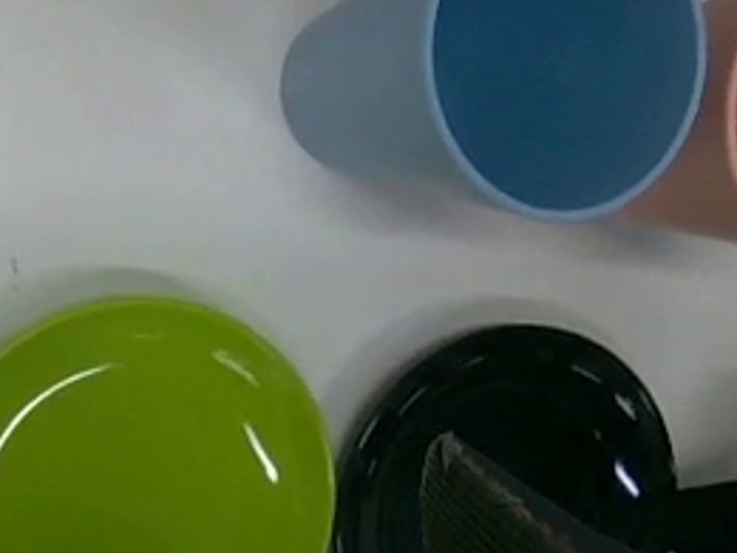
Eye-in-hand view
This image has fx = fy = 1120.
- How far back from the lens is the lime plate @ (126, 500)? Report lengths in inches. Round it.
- 15 in
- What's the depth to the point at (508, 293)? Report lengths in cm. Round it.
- 45 cm
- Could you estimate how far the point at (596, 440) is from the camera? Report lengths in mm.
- 468 mm
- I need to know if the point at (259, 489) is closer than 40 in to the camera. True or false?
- True
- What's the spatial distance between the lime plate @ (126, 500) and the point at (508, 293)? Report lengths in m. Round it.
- 0.17 m
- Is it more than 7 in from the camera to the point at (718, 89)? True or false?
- True
